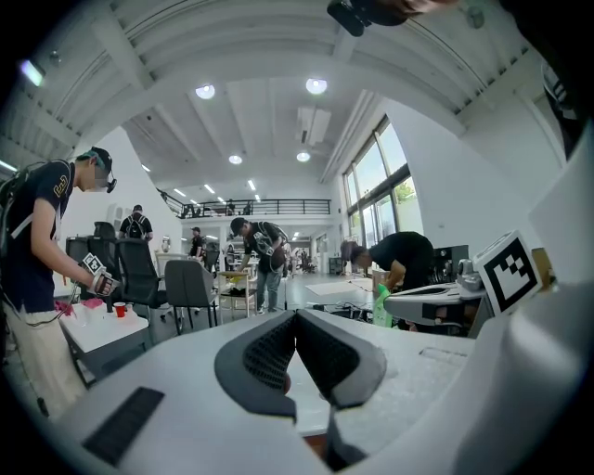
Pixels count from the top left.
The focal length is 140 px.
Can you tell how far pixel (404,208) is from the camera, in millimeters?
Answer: 2848 millimeters or so.
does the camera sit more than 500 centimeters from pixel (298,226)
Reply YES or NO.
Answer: YES
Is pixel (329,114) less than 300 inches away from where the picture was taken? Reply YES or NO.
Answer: YES
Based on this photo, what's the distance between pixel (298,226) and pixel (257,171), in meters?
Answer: Roughly 3.221 meters.
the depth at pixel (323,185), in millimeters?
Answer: Approximately 6465 millimeters.
